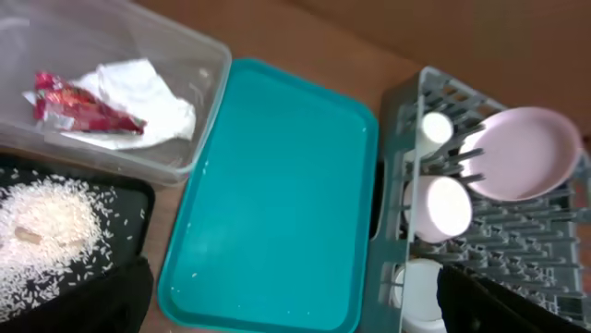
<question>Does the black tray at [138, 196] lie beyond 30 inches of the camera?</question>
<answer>nope</answer>
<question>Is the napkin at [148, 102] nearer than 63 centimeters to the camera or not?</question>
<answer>yep</answer>
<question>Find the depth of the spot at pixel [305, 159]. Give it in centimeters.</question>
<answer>Its depth is about 51.2 centimeters.</answer>
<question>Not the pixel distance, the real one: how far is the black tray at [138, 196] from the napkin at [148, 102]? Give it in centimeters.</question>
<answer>Around 13.0 centimeters.</answer>
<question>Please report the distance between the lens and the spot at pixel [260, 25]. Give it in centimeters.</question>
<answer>Approximately 55.2 centimeters.</answer>
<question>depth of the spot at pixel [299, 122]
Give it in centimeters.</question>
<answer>About 52.6 centimeters from the camera.</answer>
